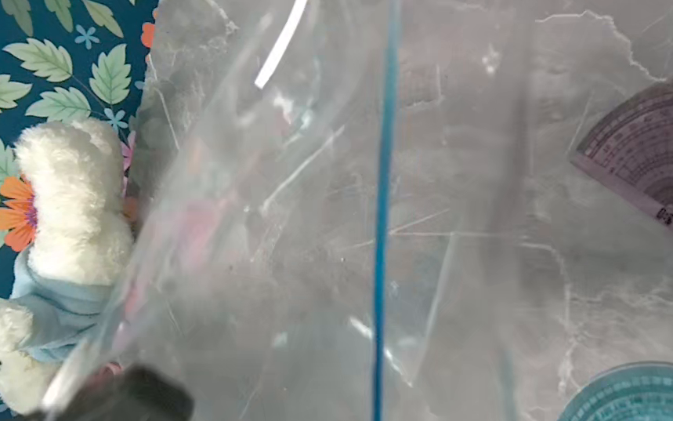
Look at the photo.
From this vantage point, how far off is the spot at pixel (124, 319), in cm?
About 58.5 cm.
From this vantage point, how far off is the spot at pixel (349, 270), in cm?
About 33.6 cm.
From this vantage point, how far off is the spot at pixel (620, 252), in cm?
About 21.6 cm.
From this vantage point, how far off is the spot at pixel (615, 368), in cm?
About 20.8 cm.
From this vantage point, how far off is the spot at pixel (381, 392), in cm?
About 29.6 cm.
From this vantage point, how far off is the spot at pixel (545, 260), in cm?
About 24.0 cm.
